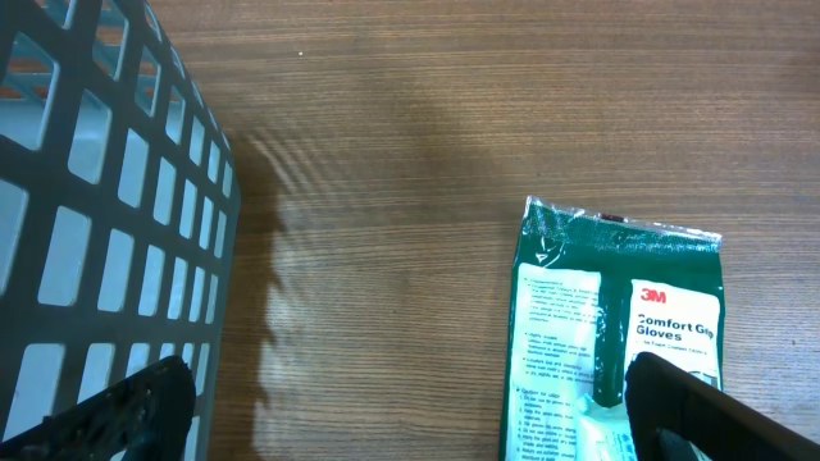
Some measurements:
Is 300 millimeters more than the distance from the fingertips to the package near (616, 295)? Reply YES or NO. YES
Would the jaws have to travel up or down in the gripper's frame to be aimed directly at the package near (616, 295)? down
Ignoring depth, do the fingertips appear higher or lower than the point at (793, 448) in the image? higher
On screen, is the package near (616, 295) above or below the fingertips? above
